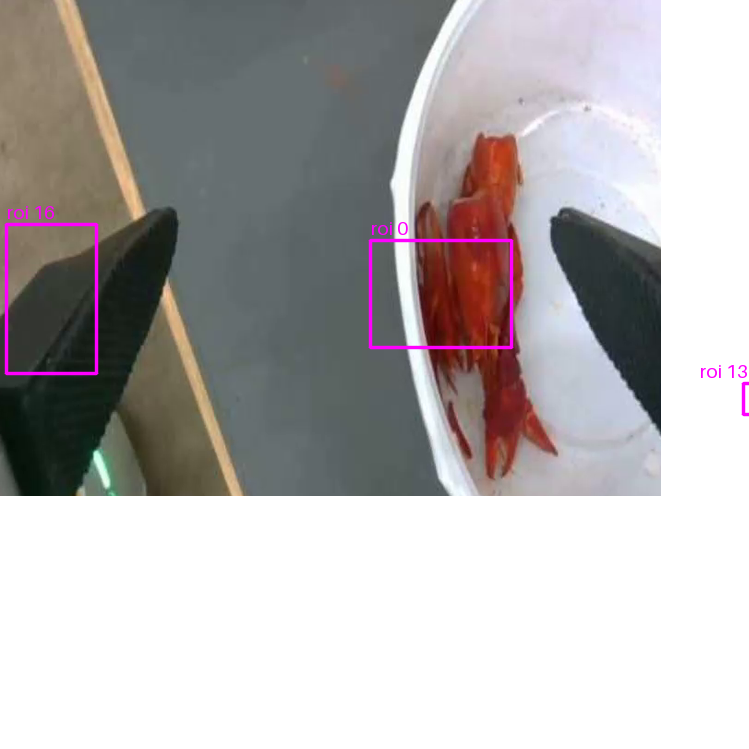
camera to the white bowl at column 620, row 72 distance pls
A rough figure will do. 24 cm.
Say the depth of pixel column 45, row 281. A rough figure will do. 9 cm.
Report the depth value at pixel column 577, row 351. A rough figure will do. 24 cm.
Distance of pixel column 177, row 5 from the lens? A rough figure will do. 27 cm.
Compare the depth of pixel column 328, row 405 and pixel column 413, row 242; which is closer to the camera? Pixel column 413, row 242.
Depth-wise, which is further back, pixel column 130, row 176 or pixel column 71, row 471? Pixel column 130, row 176.
